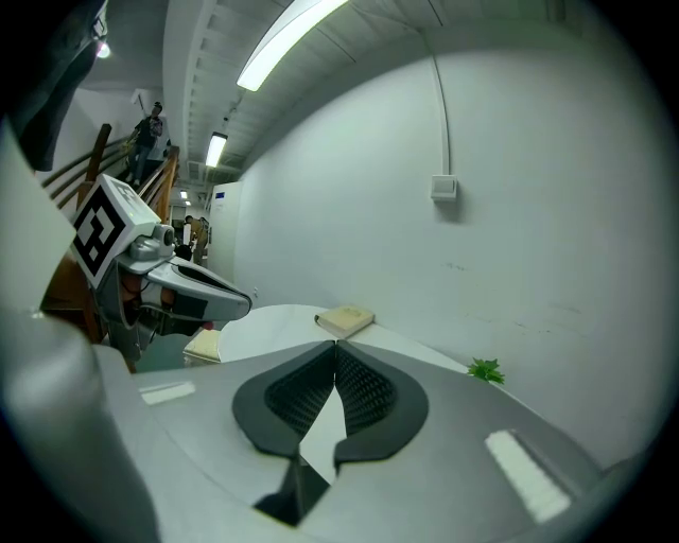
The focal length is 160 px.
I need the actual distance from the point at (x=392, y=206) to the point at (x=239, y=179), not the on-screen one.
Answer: 344.4 cm
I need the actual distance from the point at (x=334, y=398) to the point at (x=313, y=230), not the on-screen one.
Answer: 89.3 cm
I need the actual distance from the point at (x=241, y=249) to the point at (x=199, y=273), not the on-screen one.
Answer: 257.9 cm
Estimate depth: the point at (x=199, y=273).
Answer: 15.7 cm
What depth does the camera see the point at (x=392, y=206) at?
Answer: 63.8 cm
